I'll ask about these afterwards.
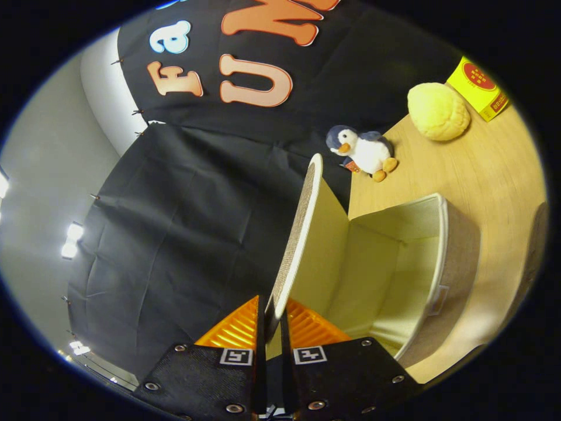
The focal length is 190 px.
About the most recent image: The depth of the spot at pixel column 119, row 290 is 0.625 metres.
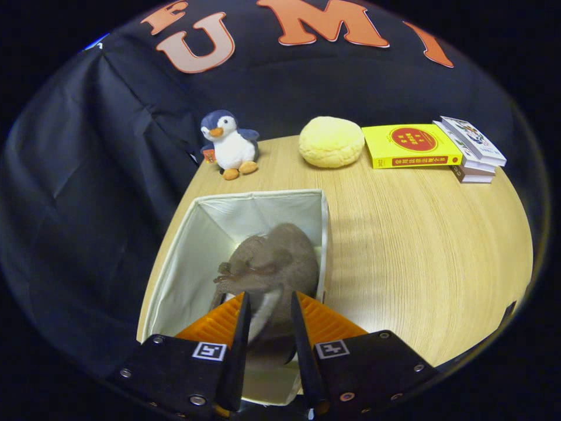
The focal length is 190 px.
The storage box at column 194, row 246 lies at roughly 0.254 metres from the camera.
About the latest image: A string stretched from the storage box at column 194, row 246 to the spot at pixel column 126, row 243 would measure 0.593 metres.
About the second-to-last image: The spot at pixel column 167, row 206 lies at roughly 0.843 metres from the camera.
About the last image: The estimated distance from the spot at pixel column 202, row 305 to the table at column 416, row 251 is 0.390 metres.
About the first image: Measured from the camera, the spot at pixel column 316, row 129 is 0.797 metres away.
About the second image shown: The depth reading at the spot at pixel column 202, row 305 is 0.253 metres.
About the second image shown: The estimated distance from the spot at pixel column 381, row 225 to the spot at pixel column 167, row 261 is 0.374 metres.
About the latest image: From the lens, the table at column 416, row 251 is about 0.286 metres away.
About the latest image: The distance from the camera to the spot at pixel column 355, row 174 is 0.437 metres.
